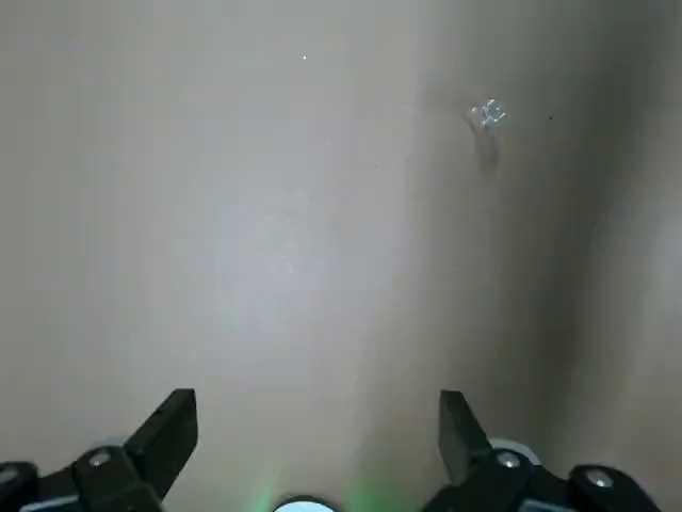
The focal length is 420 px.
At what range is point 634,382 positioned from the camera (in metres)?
0.623

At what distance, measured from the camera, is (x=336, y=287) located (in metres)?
0.611

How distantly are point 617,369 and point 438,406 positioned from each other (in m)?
0.274

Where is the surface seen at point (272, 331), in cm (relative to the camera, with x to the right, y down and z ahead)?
(-10.8, 10.6, 63.3)

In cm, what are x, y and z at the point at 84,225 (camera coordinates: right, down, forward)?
(-38.3, -5.4, 60.9)

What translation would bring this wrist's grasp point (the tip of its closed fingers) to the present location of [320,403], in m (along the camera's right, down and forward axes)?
(-0.028, 0.176, 0.503)

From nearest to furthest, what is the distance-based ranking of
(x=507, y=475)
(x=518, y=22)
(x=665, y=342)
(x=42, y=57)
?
(x=507, y=475), (x=518, y=22), (x=42, y=57), (x=665, y=342)

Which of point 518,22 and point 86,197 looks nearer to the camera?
point 518,22

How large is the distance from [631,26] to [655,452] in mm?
626

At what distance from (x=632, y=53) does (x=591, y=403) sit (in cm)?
49.6

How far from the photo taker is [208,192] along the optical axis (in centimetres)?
58.8

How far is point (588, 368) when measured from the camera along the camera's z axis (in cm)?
62.1

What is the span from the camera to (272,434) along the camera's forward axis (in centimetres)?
67.8

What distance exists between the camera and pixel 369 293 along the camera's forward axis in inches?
24.02

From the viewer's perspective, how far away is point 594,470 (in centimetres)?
9.1

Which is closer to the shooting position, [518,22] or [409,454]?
[518,22]

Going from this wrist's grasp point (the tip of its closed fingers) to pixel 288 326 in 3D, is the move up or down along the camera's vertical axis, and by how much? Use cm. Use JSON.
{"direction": "down", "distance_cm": 4.8}

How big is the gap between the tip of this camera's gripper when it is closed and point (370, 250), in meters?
0.446

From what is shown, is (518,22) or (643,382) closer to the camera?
(518,22)

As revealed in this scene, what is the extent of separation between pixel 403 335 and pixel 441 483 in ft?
0.903

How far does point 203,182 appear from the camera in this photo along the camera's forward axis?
23.03 inches

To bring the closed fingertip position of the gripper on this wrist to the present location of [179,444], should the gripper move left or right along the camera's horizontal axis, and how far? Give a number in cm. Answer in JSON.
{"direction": "left", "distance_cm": 4.3}

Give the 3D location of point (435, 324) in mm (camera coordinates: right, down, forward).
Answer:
(138, 94, 616)

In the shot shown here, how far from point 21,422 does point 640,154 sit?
3.415 feet

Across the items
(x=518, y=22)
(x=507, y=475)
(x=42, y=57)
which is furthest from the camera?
(x=42, y=57)

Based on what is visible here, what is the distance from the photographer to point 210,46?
0.541 metres

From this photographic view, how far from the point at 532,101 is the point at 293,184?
1.096 ft
